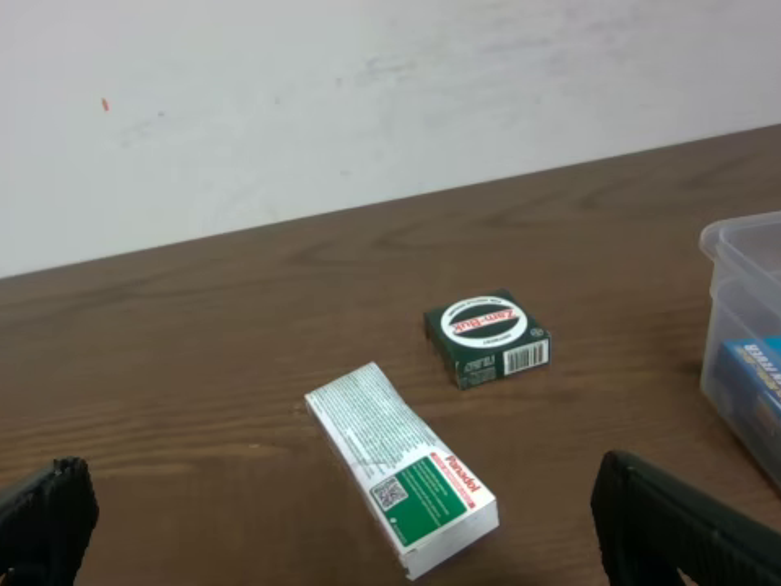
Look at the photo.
Looking at this photo, what's the depth of the container at x=773, y=383?
Answer: Around 24.2 cm.
Looking at the gripper, is the container at x=773, y=383 off to its left or its right?
Answer: Right.
Would the gripper still be short of the green Zam-Buk box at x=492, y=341 after advancing 50 cm in the direction it points?
Answer: No.
am i left of the green Zam-Buk box
Answer: Yes.
